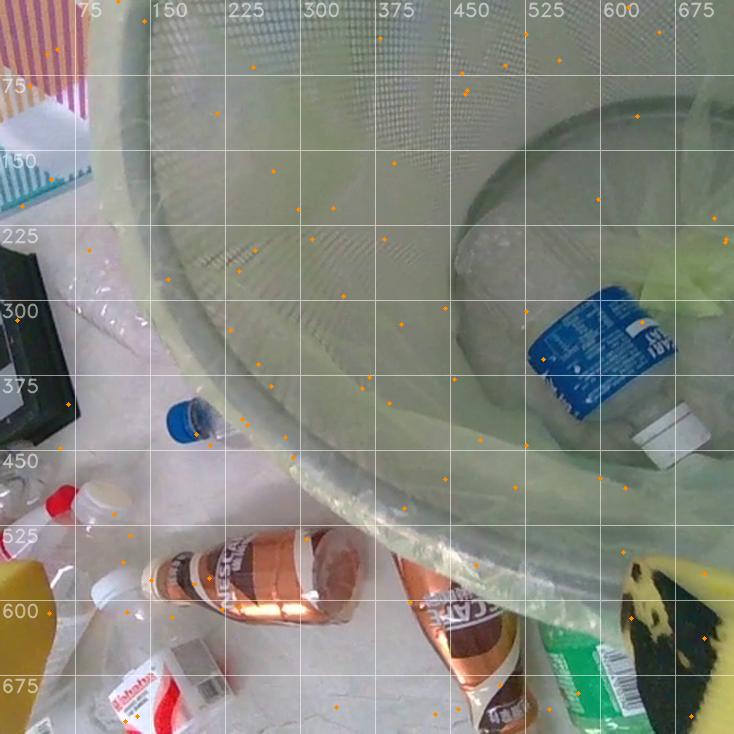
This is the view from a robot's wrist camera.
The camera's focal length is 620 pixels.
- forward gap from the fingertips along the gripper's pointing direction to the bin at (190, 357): 5.6 cm
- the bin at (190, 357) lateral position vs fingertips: 3.2 cm to the left
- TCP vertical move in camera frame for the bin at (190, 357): up
